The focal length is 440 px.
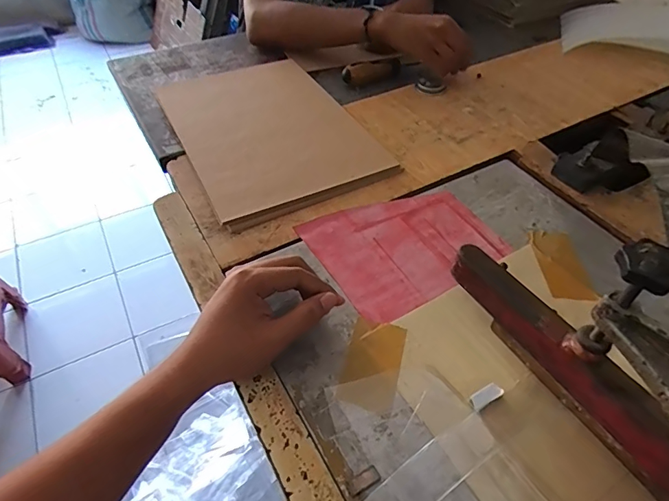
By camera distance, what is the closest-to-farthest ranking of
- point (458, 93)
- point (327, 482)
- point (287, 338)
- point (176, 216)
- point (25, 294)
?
point (327, 482) < point (287, 338) < point (176, 216) < point (458, 93) < point (25, 294)

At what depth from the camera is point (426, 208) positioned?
0.53m

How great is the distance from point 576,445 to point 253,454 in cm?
89.0

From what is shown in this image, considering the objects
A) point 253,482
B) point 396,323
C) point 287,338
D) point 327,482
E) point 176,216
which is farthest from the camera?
point 253,482

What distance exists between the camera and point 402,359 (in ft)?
1.27

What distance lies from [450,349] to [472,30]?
90.6cm

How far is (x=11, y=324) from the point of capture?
1638 mm

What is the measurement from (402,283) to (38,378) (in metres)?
1.38

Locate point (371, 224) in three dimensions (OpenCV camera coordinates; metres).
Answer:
(0.042, -0.029, 0.507)

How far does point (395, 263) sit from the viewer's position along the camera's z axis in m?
0.47

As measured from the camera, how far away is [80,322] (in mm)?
1733

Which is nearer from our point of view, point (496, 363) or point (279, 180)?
point (496, 363)

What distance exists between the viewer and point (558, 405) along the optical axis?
0.36 metres

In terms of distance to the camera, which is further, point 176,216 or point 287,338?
point 176,216

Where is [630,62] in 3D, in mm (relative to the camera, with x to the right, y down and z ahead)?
(527, -335, 791)

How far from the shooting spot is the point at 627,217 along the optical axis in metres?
0.52

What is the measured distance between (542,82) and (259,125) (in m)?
0.48

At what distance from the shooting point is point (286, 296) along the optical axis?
1.402ft

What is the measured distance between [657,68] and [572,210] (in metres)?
0.46

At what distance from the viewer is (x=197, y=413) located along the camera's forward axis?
120.1 cm

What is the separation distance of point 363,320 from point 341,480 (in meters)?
0.14

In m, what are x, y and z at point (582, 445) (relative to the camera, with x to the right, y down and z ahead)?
(0.192, 0.151, 0.344)

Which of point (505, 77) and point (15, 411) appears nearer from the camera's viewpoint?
point (505, 77)
